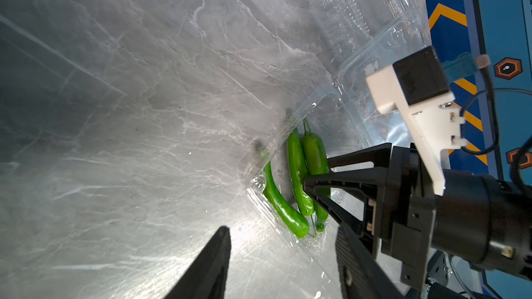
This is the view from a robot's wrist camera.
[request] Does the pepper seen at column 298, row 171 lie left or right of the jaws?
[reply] right
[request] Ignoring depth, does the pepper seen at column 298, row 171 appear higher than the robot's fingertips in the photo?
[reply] yes
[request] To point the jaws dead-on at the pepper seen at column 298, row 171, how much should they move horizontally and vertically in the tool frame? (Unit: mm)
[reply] right: 14, down: 59
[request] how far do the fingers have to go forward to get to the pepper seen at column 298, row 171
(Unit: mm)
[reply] 114
